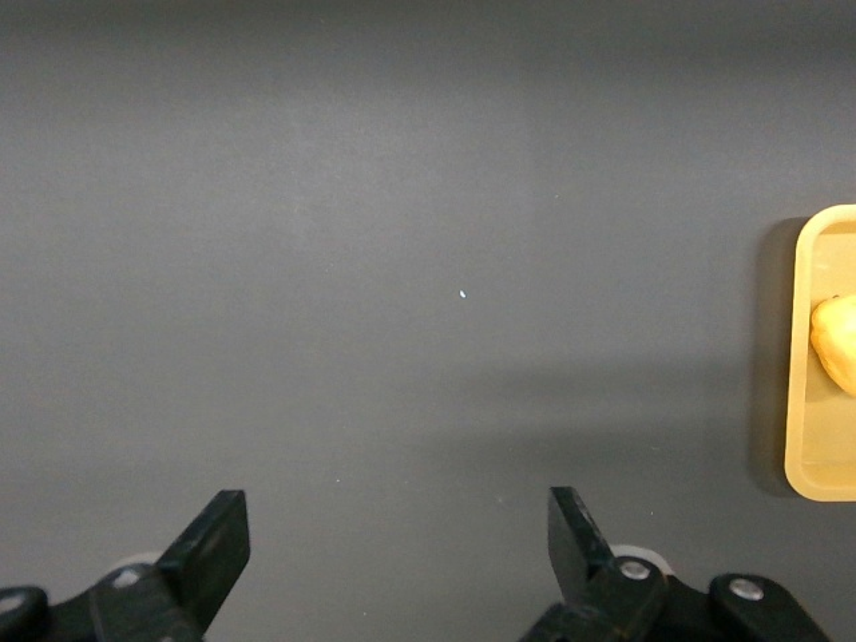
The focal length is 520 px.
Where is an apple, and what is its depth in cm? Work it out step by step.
Position in the image: (833, 317)
Endpoints: (833, 297), (833, 379)
Apparent size = 379 − 297 = 82 px
Physical size ≈ 7.0 cm
Depth = focal length × physical size ÷ apparent size = 520 × 7.0 ÷ 82 = 44.4 cm
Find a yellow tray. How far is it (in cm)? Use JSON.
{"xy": [821, 411], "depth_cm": 47.1}
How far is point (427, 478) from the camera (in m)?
0.500
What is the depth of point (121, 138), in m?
0.469
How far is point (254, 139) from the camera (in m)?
0.465
